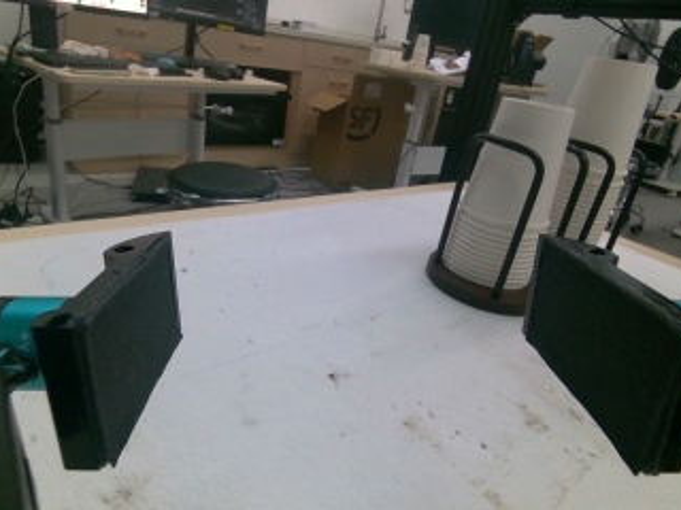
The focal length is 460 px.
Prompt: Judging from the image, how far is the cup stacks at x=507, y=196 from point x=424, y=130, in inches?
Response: 100.0 inches.

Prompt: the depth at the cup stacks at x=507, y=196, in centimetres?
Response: 36.7 centimetres.

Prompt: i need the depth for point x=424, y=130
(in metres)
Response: 2.783 metres.

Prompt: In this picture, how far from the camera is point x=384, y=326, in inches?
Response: 13.2 inches.

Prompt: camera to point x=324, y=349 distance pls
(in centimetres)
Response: 29.7 centimetres.

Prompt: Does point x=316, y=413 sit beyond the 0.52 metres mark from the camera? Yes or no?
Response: No.

